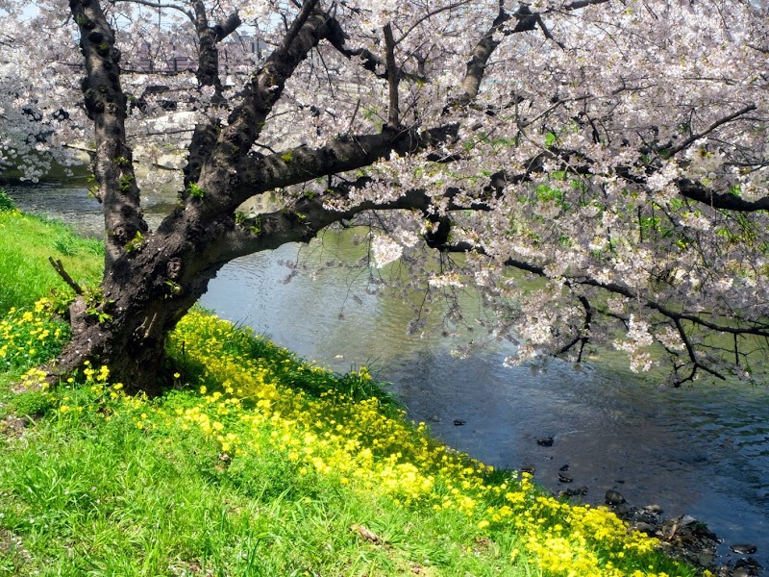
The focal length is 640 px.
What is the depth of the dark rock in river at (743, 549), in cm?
696.5
